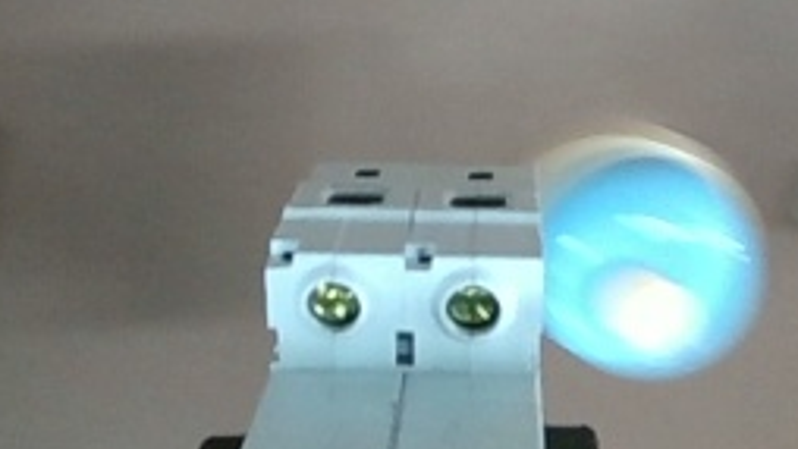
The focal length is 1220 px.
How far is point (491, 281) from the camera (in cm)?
15.7
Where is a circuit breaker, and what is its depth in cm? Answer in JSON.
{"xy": [406, 378], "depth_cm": 15.7}
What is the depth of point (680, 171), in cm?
31.0
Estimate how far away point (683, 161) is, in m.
0.313
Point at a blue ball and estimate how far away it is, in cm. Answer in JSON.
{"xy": [655, 252], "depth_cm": 30.0}
